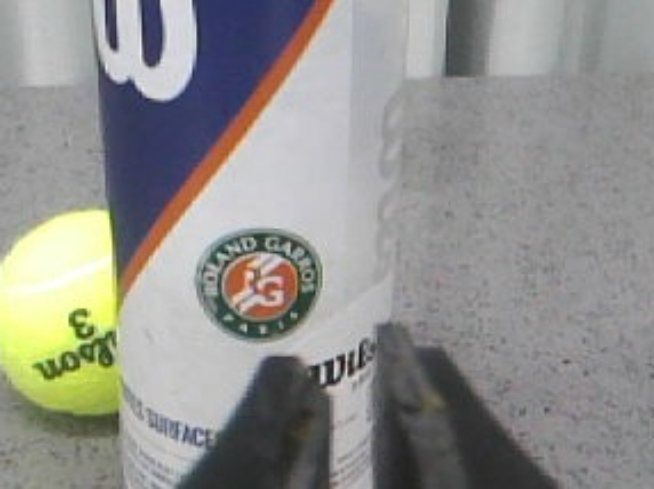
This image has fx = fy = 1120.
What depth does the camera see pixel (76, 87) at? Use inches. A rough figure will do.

I'd say 25 in.

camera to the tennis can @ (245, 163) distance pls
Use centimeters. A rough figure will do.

Roughly 24 cm.

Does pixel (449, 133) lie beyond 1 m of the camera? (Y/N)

N.

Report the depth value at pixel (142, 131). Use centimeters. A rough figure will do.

It's roughly 24 cm from the lens.

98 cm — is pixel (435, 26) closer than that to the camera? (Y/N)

Y.

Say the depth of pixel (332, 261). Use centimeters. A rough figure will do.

Estimated at 26 cm.

